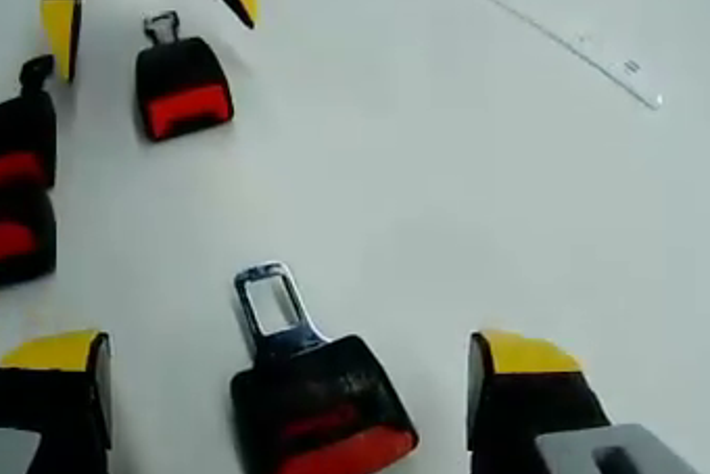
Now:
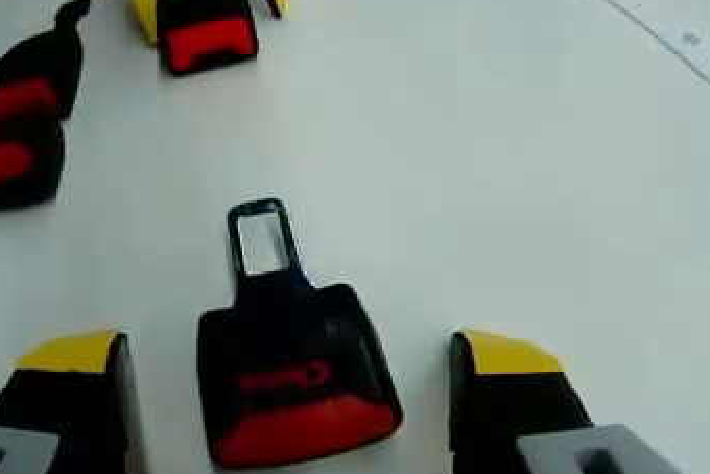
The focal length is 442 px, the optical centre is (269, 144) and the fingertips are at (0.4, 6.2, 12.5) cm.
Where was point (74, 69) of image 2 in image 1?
[51, 137]
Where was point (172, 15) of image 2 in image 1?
[149, 84]
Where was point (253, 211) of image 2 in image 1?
[258, 276]
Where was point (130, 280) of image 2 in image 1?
[145, 348]
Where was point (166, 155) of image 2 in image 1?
[158, 222]
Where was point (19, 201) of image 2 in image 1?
[19, 277]
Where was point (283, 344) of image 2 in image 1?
[309, 392]
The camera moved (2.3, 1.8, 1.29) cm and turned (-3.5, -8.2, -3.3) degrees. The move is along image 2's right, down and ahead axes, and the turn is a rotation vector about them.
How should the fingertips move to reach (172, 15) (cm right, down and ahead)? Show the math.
In image 1: (149, 84)
Lens distortion: small
Corrected for the turn = (149, 84) rotated by (3.5, 8.2, 3.3) degrees = (218, 53)
Disparity in x = 218 - 172 = 46 px
Pixels from centre = 218 - 269 = -51 px
Depth = (focal length · move right - pixels from centre · move ahead) / disparity = (442 · 2.3 - (-51) · 1.29) / 46 = (1016.6 - (-65.79)) / 46 = 1082.39 / 46 = 23.5 cm
Right of the camera ≈ -5.5 cm
Down from the camera ≈ -7.1 cm
Offset = (right, down, depth) - fingertips = (-5.5, -7.1, 23.5) - (0.4, 6.2, 12.5) = (-5.9, -13.3, 11.0) cm
Between the fingers? no
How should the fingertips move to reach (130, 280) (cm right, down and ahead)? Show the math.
In image 1: (145, 348)
Lens distortion: large, but it has little effect on this depth
Corrected for the turn = (145, 348) rotated by (3.5, 8.2, 3.3) degrees = (203, 305)
Disparity in x = 203 - 130 = 73 px
Pixels from centre = 203 - 269 = -66 px
Depth = (focal length · move right - pixels from centre · move ahead) / disparity = (442 · 2.3 - (-66) · 1.29) / 73 = (1016.6 - (-85.14)) / 73 = 1101.74 / 73 = 15.1 cm
Right of the camera ≈ -5.1 cm
Down from the camera ≈ 5.0 cm
Offset = (right, down, depth) - fingertips = (-5.1, 5.0, 15.1) - (0.4, 6.2, 12.5) = (-5.5, -1.2, 2.6) cm
Between the fingers? no
